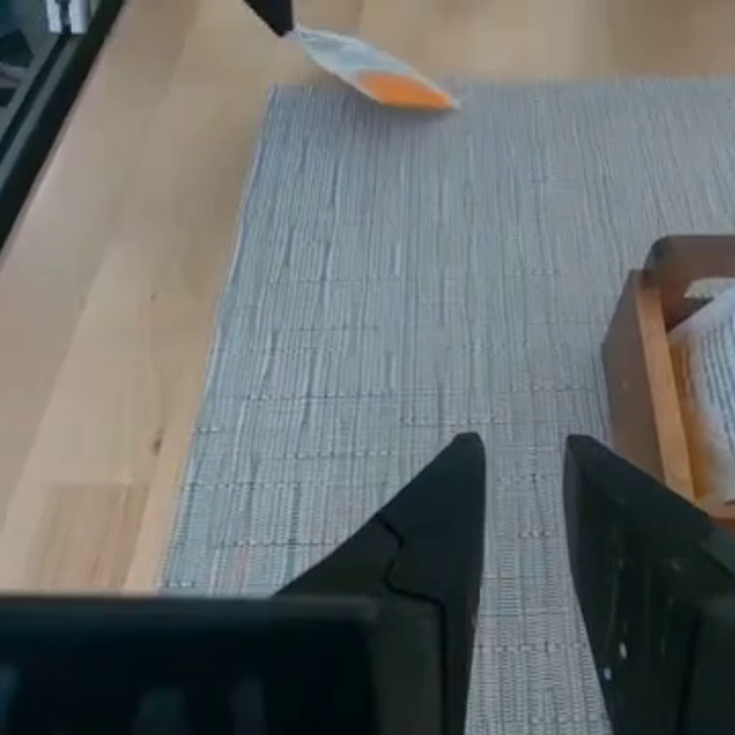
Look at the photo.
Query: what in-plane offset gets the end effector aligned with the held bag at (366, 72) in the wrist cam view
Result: 5.8 cm to the left / 7.7 cm up
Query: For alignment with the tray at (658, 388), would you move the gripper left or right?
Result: right
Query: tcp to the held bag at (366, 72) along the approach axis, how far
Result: 25.1 cm
